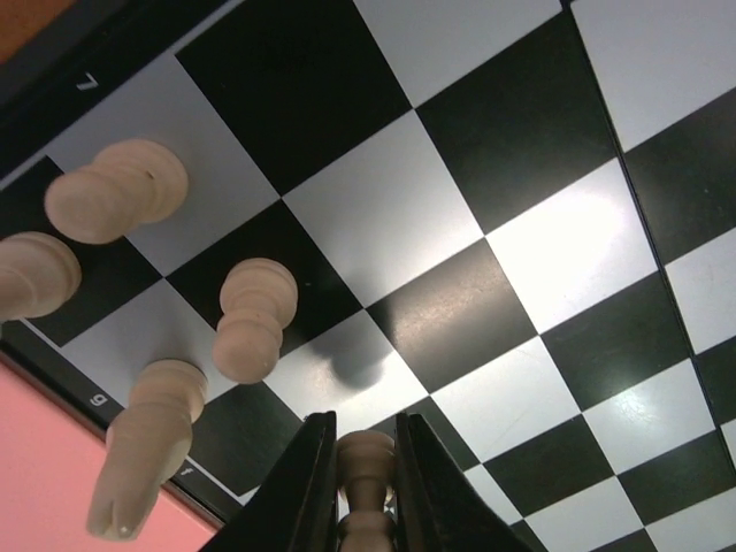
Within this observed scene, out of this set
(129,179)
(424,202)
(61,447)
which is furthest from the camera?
(61,447)

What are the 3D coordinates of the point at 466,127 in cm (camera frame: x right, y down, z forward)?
(2.0, -3.0, 8.8)

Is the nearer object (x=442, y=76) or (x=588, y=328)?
(x=442, y=76)

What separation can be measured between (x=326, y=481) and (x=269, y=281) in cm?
4.0

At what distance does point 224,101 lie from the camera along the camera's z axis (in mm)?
83

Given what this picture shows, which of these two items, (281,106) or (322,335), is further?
(322,335)

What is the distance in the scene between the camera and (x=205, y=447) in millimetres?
119

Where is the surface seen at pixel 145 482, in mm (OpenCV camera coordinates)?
(-39, 36, 79)

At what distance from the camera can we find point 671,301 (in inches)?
4.32

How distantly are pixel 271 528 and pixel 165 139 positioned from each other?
0.07 metres

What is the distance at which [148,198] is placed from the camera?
0.247 feet

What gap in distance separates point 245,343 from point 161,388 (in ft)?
0.12

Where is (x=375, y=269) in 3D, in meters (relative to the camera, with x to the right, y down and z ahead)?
(0.003, -0.002, 0.100)

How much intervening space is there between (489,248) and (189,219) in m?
0.06

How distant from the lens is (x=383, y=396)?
0.379 feet

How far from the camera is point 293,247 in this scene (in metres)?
0.10

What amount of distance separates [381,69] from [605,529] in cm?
15.9

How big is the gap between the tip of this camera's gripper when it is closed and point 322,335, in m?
0.03

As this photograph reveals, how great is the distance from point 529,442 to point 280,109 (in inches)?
4.29

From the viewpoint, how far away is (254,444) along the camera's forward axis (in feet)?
0.39

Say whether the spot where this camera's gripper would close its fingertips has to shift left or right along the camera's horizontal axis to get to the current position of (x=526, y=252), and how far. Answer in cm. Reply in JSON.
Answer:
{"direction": "right", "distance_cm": 3.6}

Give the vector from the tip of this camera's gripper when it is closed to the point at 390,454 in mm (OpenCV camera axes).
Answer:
(5, 2, -3)

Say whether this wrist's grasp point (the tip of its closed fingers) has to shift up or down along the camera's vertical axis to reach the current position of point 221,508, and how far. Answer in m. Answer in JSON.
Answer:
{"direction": "down", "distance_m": 0.033}

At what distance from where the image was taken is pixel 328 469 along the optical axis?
74mm

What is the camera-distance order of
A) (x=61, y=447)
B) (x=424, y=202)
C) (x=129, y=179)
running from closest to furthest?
(x=129, y=179) → (x=424, y=202) → (x=61, y=447)

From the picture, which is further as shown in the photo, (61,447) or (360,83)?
(61,447)

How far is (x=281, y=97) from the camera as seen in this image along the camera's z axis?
8.3 cm
